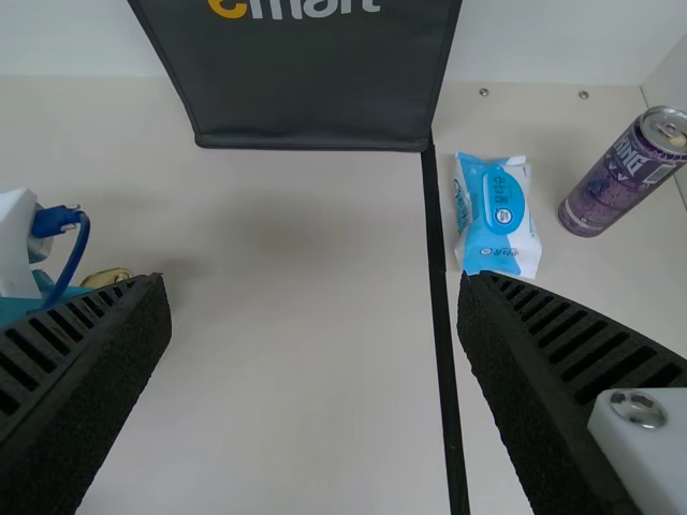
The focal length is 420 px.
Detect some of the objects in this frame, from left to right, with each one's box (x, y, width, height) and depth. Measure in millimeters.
1. black emart bag: [129, 0, 332, 151]; 441 mm
2. blue wet wipes pack: [454, 152, 87, 126]; 437 mm
3. purple beverage can: [558, 106, 129, 131]; 359 mm

